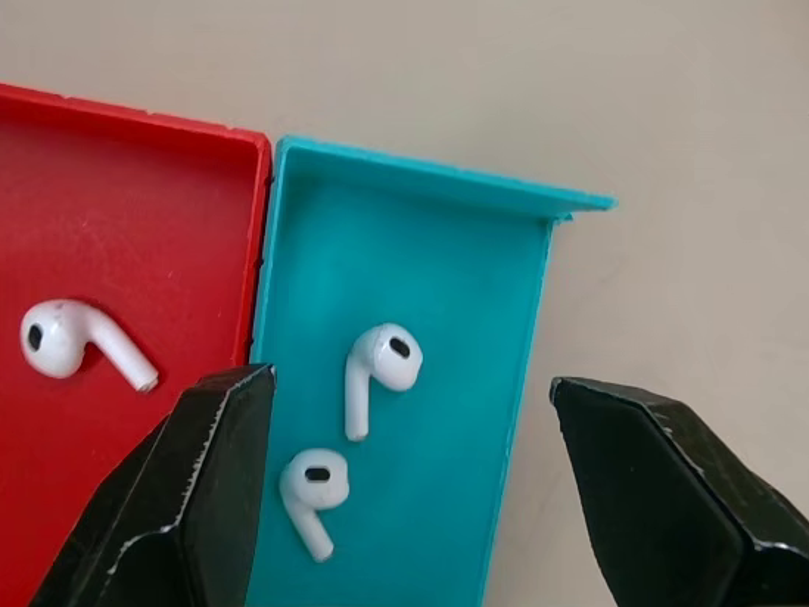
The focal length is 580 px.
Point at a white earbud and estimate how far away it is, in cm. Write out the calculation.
Position in the image: (56, 327)
Edge pixels: (21, 332), (139, 351)
Size in pixels = √((139 − 21)² + (351 − 332)²) = 120 px
Physical size ≈ 2.6 cm
Depth = focal length × physical size / size in pixels = 580 × 2.6 / 120 = 12.6 cm
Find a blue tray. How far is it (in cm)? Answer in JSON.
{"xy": [377, 239], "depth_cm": 14.4}
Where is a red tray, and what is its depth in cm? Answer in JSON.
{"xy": [128, 212], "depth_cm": 13.7}
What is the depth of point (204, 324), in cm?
14.3
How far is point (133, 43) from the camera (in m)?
0.133
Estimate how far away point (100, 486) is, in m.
0.066
